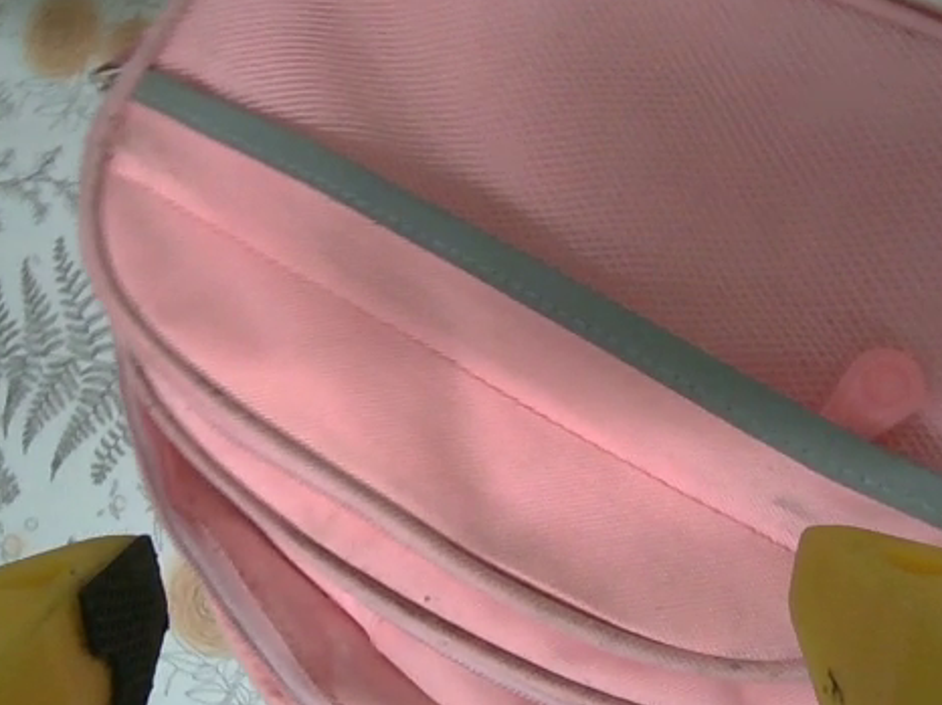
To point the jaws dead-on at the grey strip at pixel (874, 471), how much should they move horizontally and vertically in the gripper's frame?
7.6 cm to the right and 2.5 cm down

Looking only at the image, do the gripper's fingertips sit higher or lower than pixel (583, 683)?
higher

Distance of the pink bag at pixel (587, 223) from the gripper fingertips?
approximately 9.4 cm

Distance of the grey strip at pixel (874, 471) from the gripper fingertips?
approximately 9.2 cm

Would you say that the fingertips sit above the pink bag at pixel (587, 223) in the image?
no

